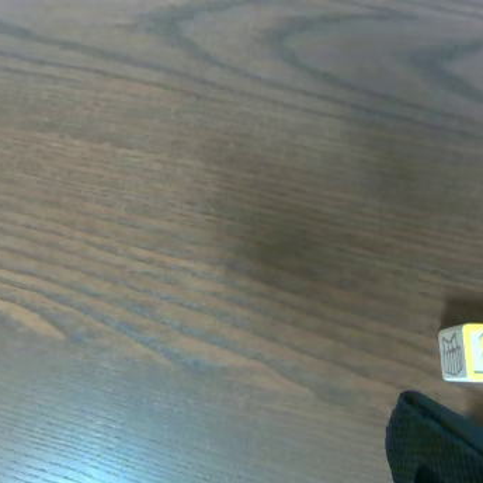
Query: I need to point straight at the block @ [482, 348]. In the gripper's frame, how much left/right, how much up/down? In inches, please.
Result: 6.5 inches to the right and 3.1 inches down
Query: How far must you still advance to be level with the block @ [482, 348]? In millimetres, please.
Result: 124 millimetres
